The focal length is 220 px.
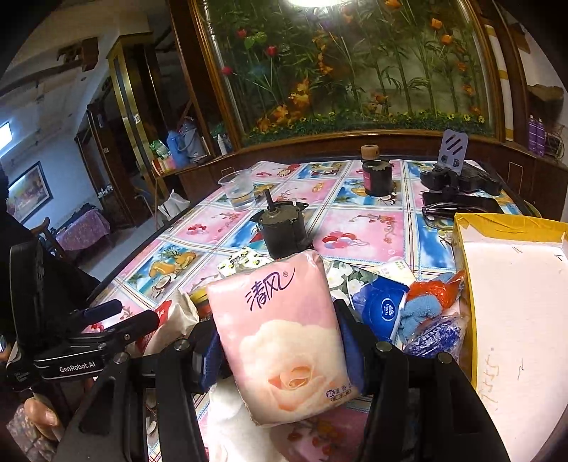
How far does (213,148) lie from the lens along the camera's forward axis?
5.223 feet

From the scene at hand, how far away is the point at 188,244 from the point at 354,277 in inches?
13.23

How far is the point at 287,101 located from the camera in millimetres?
1184

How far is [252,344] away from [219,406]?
12.1 centimetres

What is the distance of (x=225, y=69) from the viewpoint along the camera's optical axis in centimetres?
117.3

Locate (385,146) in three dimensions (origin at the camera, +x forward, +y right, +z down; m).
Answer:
(1.040, 0.595, -0.558)

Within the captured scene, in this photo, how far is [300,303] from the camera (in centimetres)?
9.2

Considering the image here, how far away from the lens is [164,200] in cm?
207.6

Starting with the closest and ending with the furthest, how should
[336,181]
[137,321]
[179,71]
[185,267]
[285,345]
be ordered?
[285,345]
[137,321]
[185,267]
[336,181]
[179,71]

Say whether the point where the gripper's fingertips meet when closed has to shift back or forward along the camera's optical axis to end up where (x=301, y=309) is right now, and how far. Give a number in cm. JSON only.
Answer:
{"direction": "back", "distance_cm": 3.8}

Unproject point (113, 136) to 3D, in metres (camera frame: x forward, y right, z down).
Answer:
(2.552, -2.852, -1.869)

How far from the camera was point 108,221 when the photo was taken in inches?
124.05

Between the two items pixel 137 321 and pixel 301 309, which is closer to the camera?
pixel 301 309

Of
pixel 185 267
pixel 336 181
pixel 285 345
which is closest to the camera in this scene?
pixel 285 345

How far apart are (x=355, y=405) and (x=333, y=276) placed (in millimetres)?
109

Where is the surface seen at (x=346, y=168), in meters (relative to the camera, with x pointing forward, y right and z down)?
(0.539, 0.176, -0.206)

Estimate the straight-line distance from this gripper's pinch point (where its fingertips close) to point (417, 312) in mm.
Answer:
112

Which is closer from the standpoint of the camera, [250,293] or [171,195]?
[250,293]

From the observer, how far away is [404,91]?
0.869 metres

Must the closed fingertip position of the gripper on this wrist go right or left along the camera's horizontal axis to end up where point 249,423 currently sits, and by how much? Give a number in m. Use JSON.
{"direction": "left", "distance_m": 0.026}

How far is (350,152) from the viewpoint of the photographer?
1161 millimetres

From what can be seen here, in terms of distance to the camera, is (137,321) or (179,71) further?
(179,71)

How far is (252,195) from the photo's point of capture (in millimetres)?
467

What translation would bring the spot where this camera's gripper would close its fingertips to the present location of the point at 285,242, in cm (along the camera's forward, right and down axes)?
(14.3, 0.5, -4.0)

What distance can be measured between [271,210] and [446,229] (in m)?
0.255

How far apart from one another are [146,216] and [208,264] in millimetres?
3791

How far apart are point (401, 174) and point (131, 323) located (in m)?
0.549
